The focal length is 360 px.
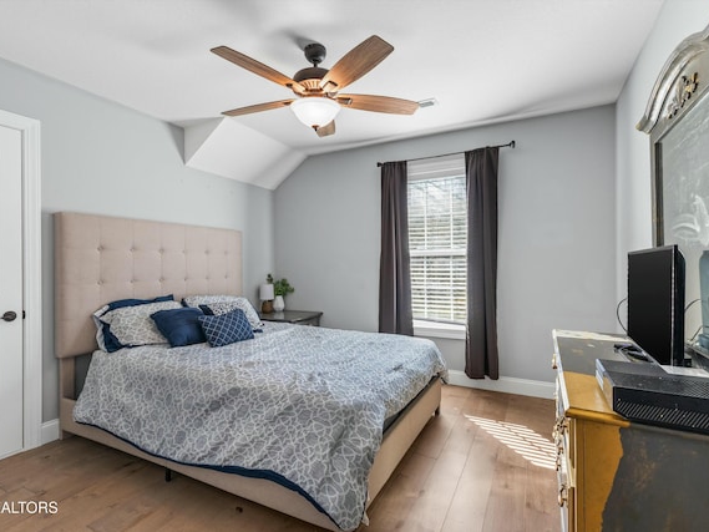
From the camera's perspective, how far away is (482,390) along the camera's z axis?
3.66m

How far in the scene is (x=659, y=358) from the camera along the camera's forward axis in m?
1.37

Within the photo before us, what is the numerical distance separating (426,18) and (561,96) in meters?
1.64

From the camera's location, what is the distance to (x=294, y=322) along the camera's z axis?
3.94 meters

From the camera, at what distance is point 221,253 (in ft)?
12.8

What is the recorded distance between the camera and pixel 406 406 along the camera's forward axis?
7.48 ft

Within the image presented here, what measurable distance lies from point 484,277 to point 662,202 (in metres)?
1.77

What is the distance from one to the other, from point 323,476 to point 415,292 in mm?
2731

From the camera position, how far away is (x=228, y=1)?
1853mm

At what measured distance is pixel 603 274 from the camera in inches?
128

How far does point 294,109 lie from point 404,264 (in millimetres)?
2220

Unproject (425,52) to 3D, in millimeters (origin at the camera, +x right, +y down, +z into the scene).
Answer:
(459, -1389, 2373)

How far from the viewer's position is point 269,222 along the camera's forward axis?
187 inches

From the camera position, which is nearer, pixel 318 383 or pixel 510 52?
pixel 318 383

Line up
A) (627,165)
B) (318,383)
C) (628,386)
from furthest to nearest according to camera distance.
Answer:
(627,165) → (318,383) → (628,386)

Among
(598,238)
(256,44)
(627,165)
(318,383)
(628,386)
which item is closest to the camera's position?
(628,386)

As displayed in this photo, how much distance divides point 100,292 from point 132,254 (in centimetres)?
40

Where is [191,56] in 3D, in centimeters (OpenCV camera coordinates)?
(-107, -137, 233)

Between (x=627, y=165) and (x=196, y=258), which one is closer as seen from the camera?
(x=627, y=165)

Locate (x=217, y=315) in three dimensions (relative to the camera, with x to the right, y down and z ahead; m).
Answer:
(-1.12, 0.41, 2.92)

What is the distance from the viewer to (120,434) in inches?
86.8

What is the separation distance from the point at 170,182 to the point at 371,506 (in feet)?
10.5

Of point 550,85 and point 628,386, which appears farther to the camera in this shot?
point 550,85
